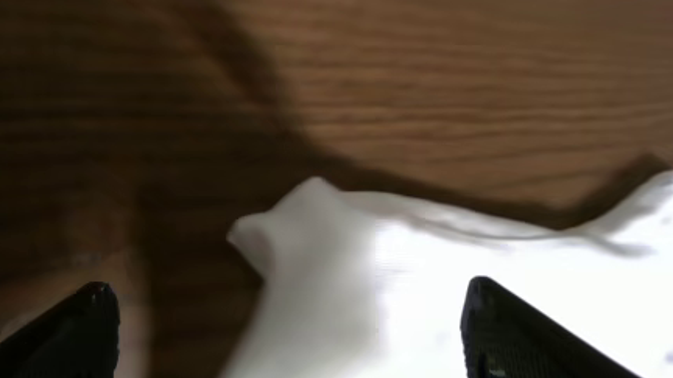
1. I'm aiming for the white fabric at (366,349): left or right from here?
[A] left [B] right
B
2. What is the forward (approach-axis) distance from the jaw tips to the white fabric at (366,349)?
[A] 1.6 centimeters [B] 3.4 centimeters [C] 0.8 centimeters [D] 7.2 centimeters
B
